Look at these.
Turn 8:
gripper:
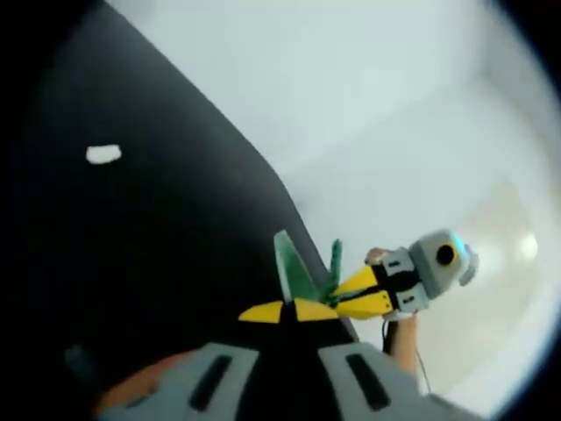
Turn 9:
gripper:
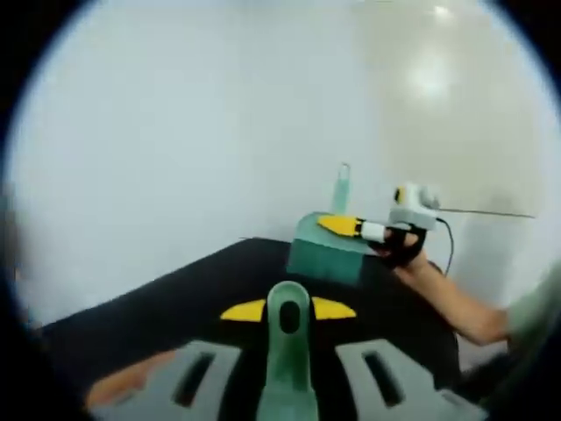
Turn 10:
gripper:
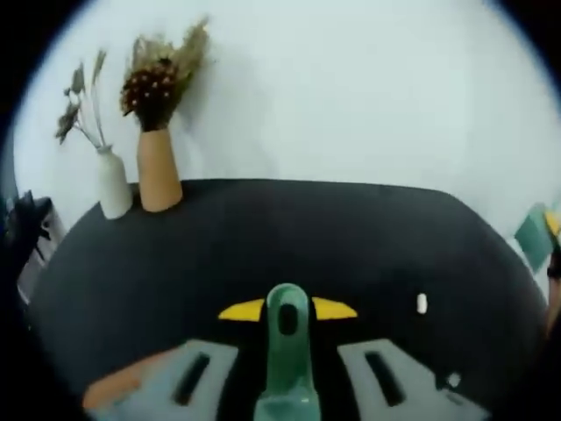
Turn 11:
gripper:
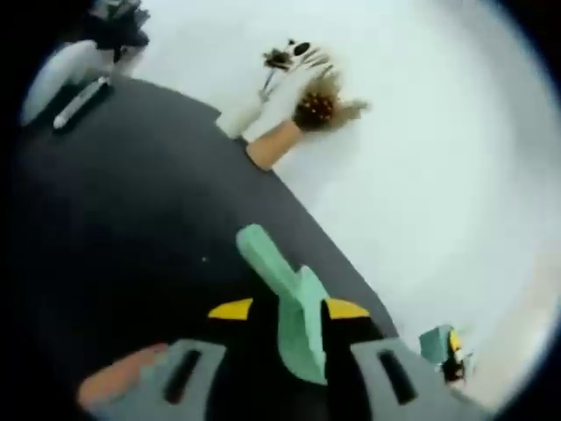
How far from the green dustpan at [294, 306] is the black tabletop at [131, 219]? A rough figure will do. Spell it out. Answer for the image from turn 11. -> Eleven centimetres
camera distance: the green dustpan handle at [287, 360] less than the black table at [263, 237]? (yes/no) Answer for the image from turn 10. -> Yes
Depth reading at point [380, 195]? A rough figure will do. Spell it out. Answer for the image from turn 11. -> Sixty-one centimetres
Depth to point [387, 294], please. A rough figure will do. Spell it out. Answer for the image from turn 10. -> Seventeen centimetres
